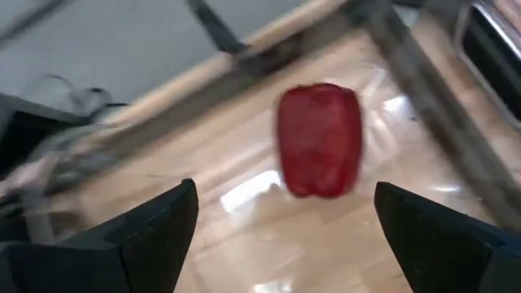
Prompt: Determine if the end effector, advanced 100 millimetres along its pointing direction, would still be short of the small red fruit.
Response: Nope.

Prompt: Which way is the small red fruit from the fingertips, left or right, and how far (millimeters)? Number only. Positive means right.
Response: +29

